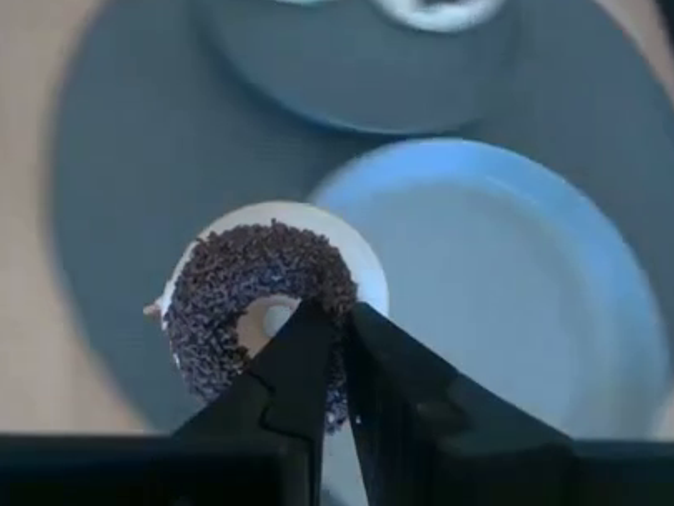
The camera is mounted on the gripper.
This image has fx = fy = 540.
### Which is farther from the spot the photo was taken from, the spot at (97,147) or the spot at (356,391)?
the spot at (97,147)

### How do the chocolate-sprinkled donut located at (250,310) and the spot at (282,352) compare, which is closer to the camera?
the spot at (282,352)

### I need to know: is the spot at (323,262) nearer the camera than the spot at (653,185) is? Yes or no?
yes

